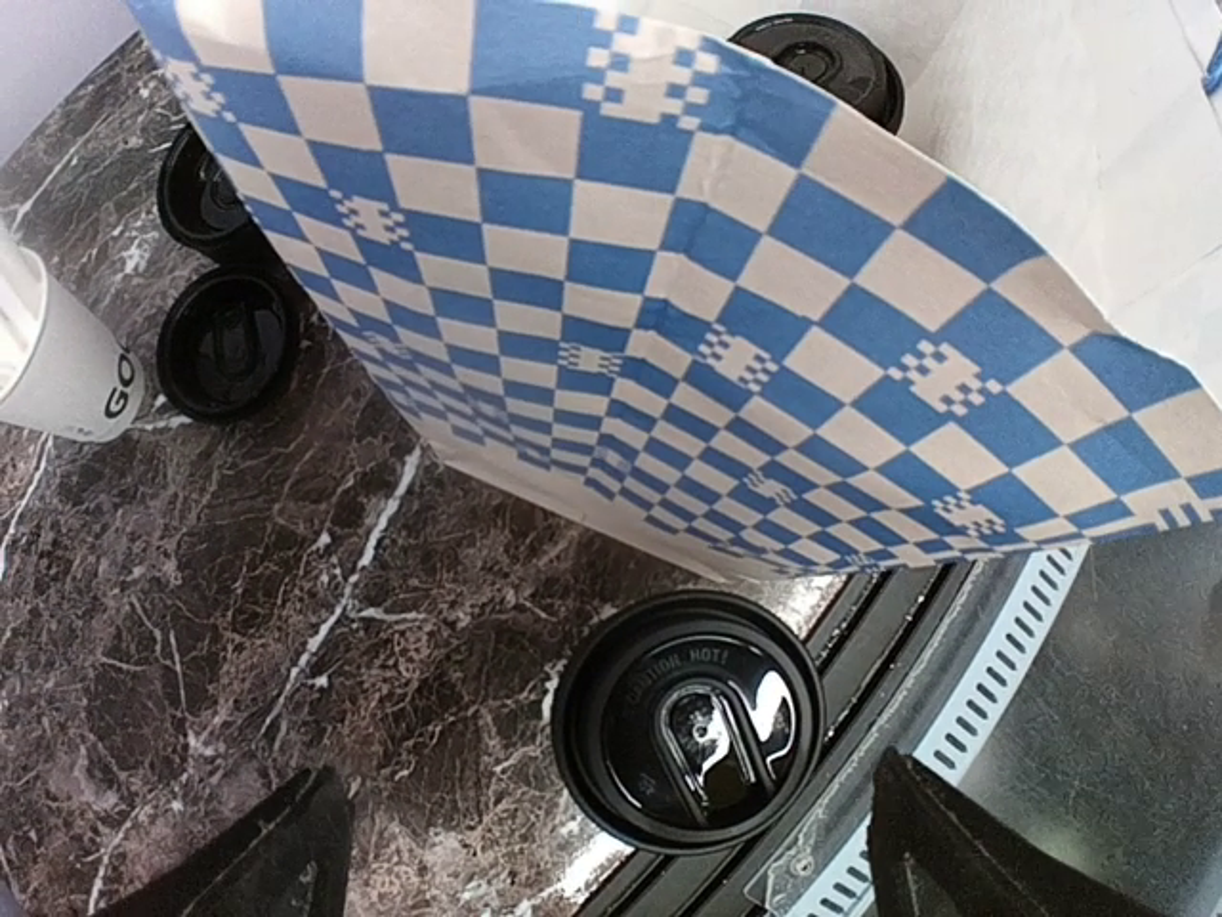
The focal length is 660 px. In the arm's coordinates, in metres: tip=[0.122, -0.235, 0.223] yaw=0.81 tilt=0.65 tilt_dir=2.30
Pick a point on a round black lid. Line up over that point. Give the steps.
Round black lid: pixel (231, 333)
Going straight down, the gripper lands at: (589, 719)
Error right in the picture ≈ -0.194 m
Error up in the picture ≈ 0.179 m
Picture right, in the arm's axes = (cos(yaw), sin(yaw)) = (cos(0.81), sin(0.81)) = (0.689, 0.724)
Picture up, in the arm's axes = (-sin(yaw), cos(yaw)) = (-0.724, 0.689)
Move = error right × picture right + error up × picture up = -0.194 × (0.689, 0.724) + 0.179 × (-0.724, 0.689) = (-0.263, -0.017) m
New position = tip + move = (0.122, -0.235) + (-0.263, -0.017) = (-0.141, -0.252) m
Distance to move = √((-0.263)² + (-0.017)²) = 0.264 m
Lined up before moving (within 0.02 m)? 0.264 ≥ 0.02, so no
